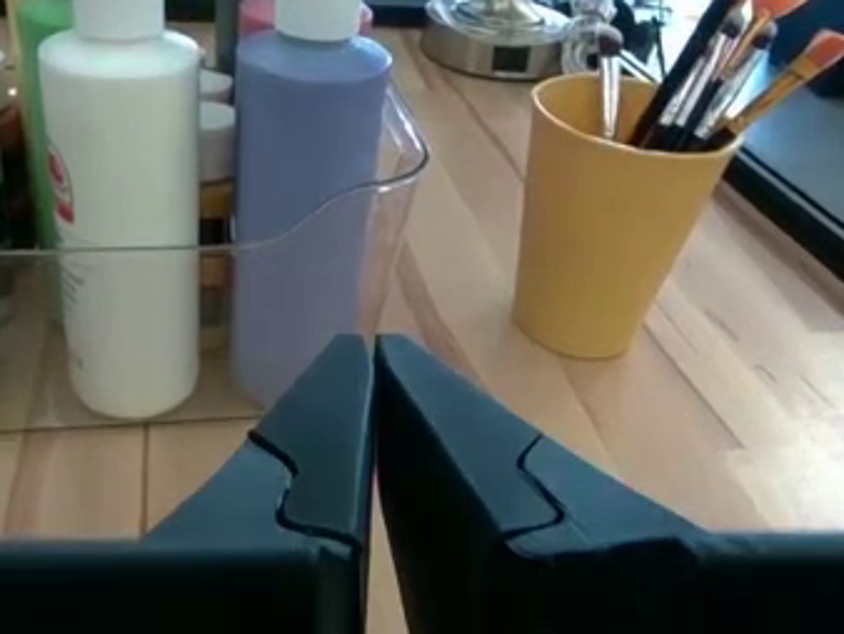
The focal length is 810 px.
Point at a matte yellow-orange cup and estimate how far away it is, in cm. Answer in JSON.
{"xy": [618, 198], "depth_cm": 30.2}
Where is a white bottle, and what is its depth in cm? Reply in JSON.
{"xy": [118, 66], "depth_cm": 22.9}
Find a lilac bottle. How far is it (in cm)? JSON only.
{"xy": [310, 68], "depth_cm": 24.3}
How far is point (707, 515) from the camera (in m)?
0.28
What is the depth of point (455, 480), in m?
0.07
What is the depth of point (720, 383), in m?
0.35
